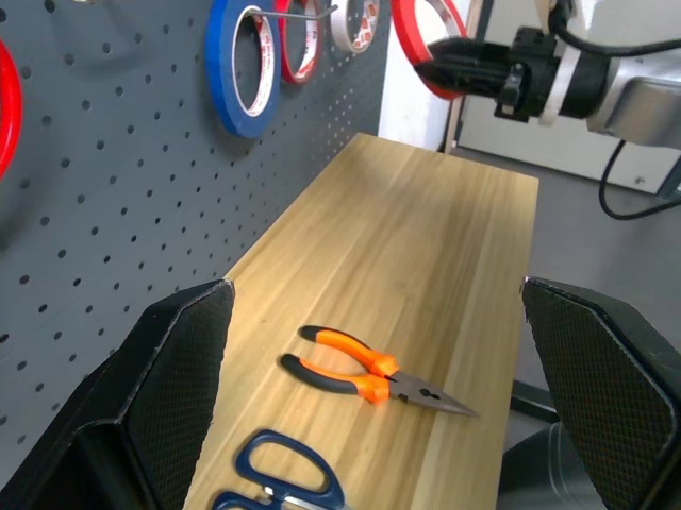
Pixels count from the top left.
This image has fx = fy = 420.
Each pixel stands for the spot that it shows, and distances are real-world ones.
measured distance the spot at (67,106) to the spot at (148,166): 69 mm.
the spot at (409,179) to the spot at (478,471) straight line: 395 mm.
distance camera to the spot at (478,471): 300 mm.
